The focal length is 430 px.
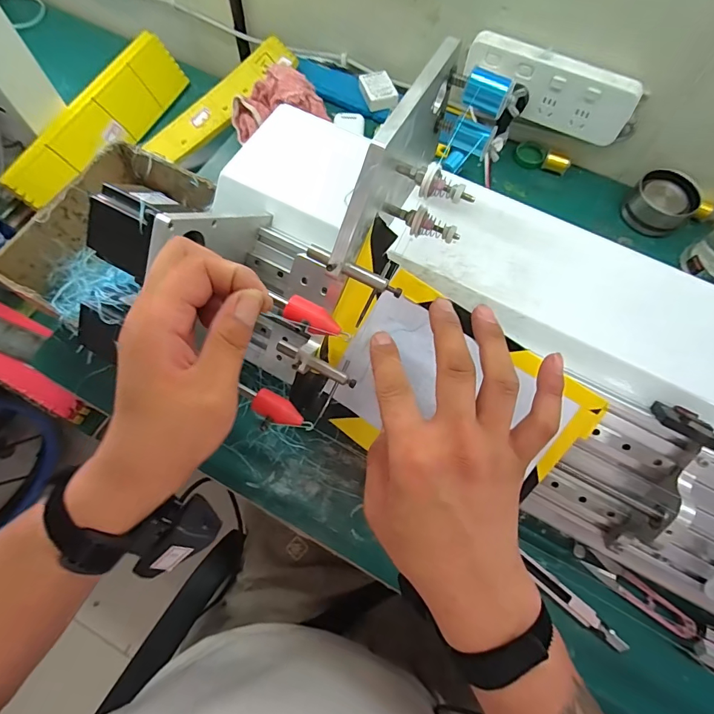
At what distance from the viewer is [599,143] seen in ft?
1.779

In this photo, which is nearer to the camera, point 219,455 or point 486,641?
point 486,641

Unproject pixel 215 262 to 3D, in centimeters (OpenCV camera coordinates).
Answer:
(-8.4, -5.6, 25.2)

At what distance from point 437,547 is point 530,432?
0.091 meters

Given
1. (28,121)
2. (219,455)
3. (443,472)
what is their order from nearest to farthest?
1. (443,472)
2. (219,455)
3. (28,121)

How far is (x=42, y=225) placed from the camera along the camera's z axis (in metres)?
0.444

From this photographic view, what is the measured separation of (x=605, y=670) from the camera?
38.4cm

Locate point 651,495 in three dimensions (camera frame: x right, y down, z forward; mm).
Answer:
(243, 114, 352)

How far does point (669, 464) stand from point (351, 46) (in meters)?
0.681

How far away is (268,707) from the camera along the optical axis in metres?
0.305

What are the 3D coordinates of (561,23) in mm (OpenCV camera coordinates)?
(244, -396, 508)

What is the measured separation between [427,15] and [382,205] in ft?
1.340

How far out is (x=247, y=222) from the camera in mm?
386

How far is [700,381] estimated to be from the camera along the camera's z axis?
347 millimetres

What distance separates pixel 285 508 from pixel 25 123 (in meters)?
0.654

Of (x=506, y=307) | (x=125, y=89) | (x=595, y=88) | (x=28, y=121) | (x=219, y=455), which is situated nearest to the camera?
(x=506, y=307)

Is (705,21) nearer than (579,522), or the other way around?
(579,522)

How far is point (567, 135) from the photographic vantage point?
0.560 m

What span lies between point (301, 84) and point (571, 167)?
0.396 meters

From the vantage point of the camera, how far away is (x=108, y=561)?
0.273 metres

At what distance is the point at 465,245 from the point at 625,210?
1.105 ft

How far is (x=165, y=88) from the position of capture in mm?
735

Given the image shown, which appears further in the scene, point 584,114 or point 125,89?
point 125,89
